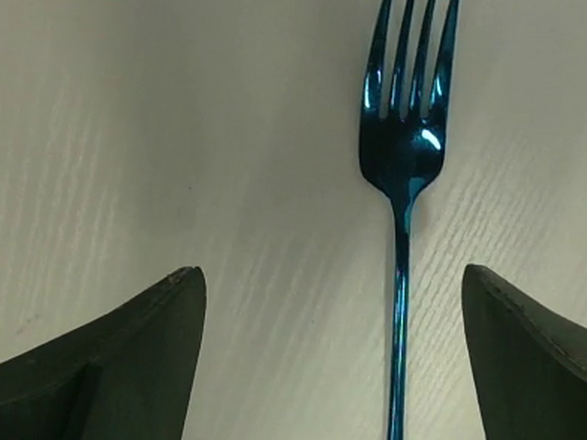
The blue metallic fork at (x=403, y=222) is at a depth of 16.4 centimetres.
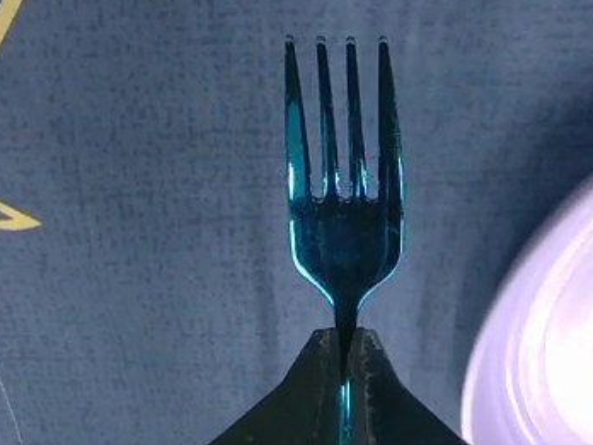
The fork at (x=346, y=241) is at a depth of 13.6 centimetres.
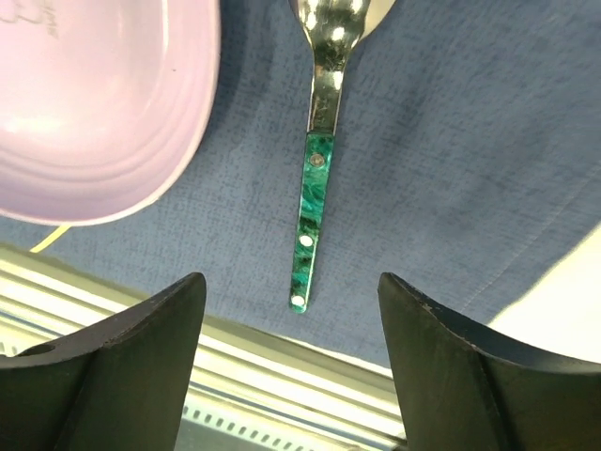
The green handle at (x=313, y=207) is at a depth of 17.8 centimetres.
